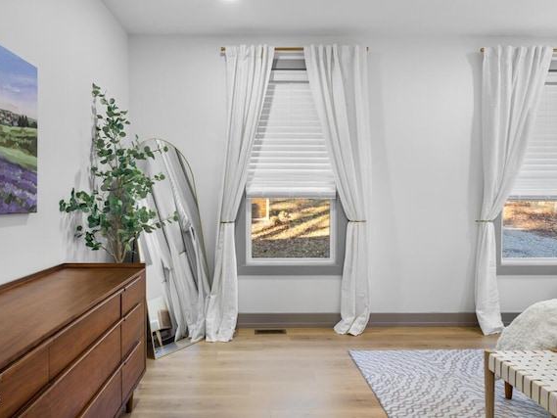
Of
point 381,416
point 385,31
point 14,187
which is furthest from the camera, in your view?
point 385,31

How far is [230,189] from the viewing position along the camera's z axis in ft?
12.9

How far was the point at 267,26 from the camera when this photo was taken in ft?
12.7

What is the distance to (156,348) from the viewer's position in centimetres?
343

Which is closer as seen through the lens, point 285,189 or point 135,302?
point 135,302

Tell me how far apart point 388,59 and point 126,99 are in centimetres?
245

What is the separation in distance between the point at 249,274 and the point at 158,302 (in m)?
0.89

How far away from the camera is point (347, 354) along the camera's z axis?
3.41 metres

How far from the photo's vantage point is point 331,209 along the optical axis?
420 centimetres

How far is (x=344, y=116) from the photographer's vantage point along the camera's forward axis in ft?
13.0

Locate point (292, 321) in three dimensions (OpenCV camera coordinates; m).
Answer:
(0.13, 1.06, 4.11)

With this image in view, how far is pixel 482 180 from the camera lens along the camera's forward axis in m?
4.14

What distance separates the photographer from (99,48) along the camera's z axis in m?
3.28

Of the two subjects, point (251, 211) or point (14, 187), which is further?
point (251, 211)

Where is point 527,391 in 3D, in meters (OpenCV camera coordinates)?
(1.16, 0.85, 2.05)

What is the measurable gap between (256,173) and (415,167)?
1.50 meters

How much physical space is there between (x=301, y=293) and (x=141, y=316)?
1849 millimetres

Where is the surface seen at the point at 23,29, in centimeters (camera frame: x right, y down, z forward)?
(-128, -90, 219)

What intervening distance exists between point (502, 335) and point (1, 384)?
2746mm

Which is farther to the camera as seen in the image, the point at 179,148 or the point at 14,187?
the point at 179,148

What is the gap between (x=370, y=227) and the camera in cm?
411

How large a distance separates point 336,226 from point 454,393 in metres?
1.82

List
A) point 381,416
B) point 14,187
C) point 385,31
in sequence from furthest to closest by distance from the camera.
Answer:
point 385,31
point 381,416
point 14,187
